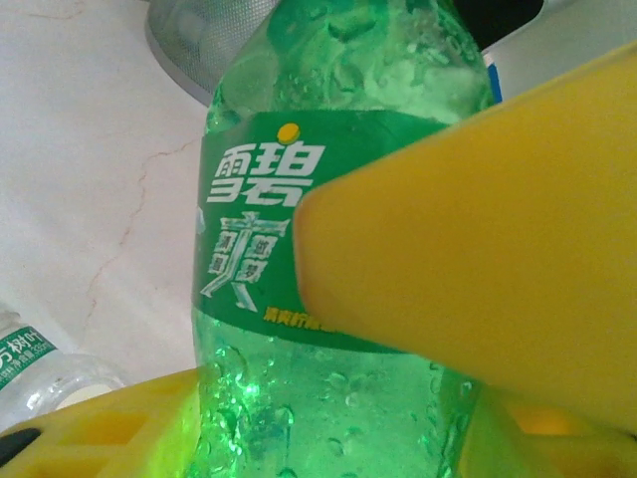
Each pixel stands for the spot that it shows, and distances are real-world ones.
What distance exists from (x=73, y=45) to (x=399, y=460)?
1.469ft

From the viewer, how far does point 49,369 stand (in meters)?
0.189

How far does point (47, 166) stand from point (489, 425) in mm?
337

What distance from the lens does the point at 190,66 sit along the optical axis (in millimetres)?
410

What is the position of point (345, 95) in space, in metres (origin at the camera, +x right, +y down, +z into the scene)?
(0.004, -0.023, 0.062)

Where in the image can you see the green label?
[250, 229]

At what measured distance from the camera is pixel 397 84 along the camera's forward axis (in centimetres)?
6.4

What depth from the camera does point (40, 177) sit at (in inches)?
11.23

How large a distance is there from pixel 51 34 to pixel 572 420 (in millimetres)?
467

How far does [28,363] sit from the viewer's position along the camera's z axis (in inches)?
7.36

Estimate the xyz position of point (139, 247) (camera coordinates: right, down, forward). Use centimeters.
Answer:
(-14.0, 0.7, 30.5)

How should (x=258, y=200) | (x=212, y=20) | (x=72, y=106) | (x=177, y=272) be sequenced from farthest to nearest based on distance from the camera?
(x=212, y=20) > (x=72, y=106) > (x=177, y=272) > (x=258, y=200)

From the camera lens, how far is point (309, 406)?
63 mm

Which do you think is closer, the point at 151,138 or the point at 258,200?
the point at 258,200

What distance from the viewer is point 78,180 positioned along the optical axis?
0.989ft

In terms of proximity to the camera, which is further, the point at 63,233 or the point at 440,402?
the point at 63,233

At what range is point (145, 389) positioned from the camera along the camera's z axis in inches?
3.04
